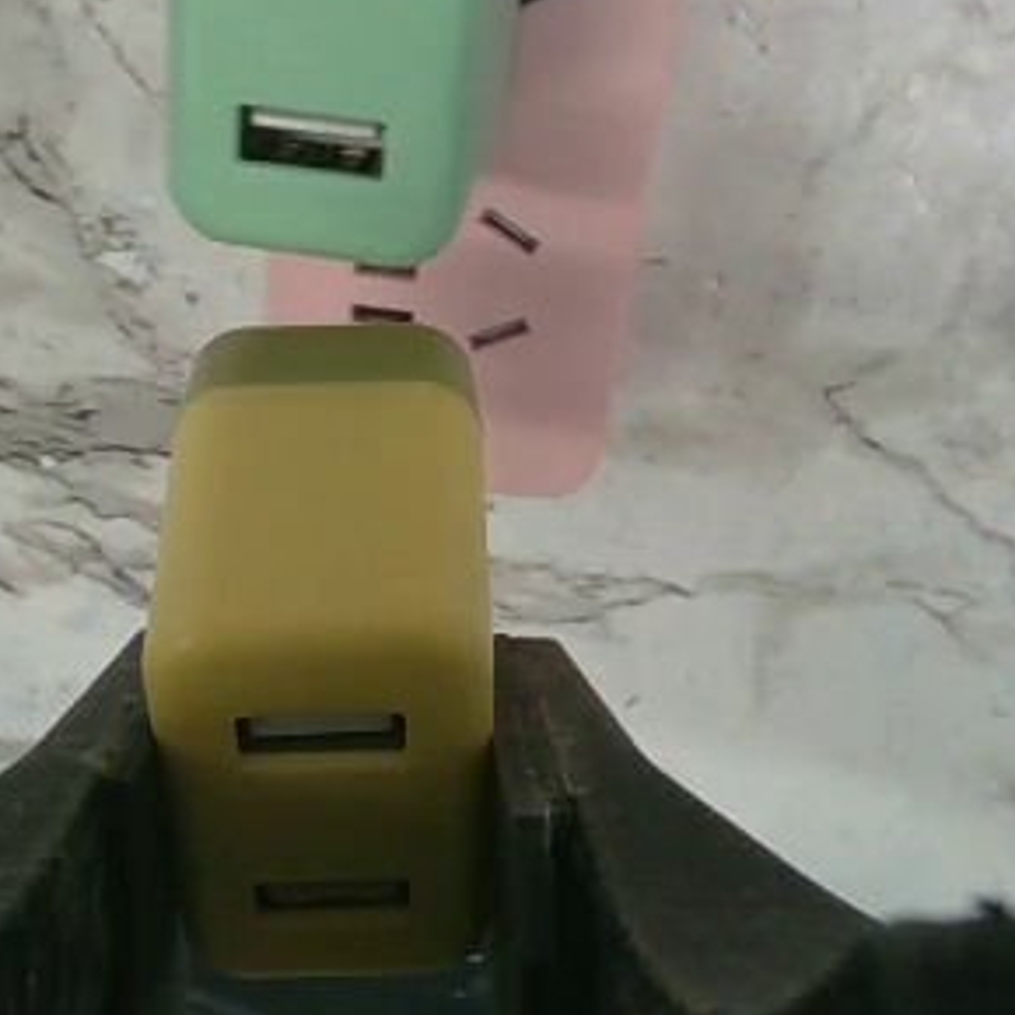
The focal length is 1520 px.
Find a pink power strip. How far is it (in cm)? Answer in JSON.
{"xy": [526, 288], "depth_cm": 18.1}
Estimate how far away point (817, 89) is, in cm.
19.0
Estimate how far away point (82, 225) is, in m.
0.22
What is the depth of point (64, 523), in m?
0.24
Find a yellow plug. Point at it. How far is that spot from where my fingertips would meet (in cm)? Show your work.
Where the fingertips would meet: pixel (350, 663), depth ≈ 14.9 cm
Yellow plug: pixel (320, 589), depth ≈ 11.1 cm
Ahead = object depth − fingertip depth = 11.1 − 14.9 = -3.8 cm
Right of the fingertips ≈ -0.1 cm
Down from the fingertips ≈ -1.0 cm
Total distance = √(ahead² + right² + down²) = √((-3.8)² + (-0.1)² + (-1.0)²) = 3.9 cm
